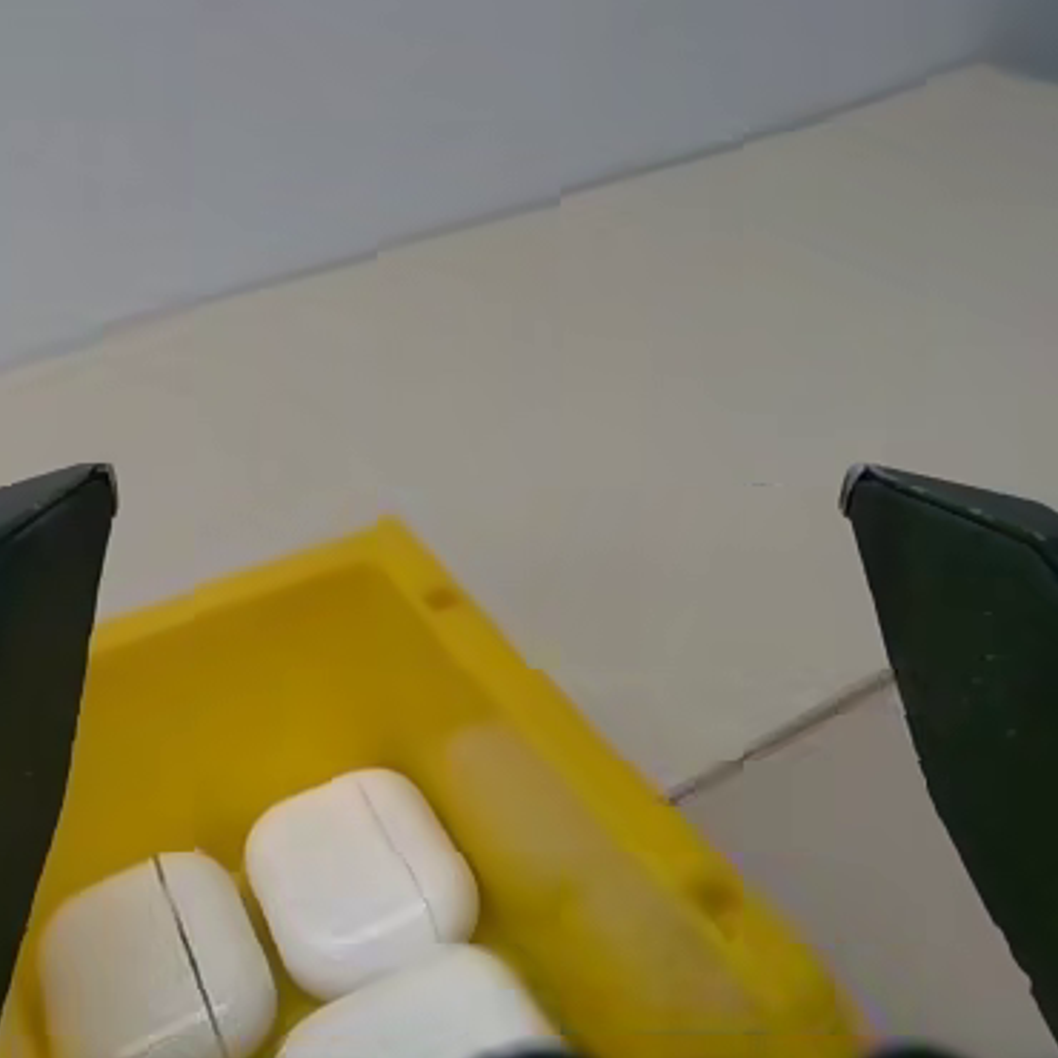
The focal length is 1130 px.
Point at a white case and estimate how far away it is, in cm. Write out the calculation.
Pixel: (361, 885)
Endpoints: (266, 918), (446, 837)
Size in the image = sqrt((446 - 266)**2 + (918 - 837)**2) = 197 px
True size ~ 4.1 cm
Distance = focal length * true size / size in the image = 1130 * 4.1 / 197 = 23.5 cm
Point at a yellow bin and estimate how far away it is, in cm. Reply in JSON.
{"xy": [341, 656], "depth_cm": 25.8}
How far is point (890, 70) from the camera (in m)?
0.763
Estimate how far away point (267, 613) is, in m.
0.254
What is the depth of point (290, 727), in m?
0.260
